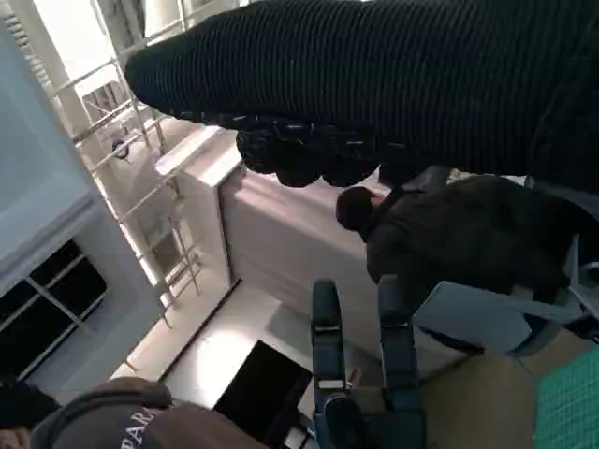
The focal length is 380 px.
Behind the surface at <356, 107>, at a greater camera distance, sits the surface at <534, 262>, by 0.748 m.
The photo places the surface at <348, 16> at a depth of 0.065 m.
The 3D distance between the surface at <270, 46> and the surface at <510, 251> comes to 0.904 m.
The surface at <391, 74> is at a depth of 0.062 m.
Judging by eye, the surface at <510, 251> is 0.831 m from the camera.
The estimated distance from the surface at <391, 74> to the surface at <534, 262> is 0.909 m.
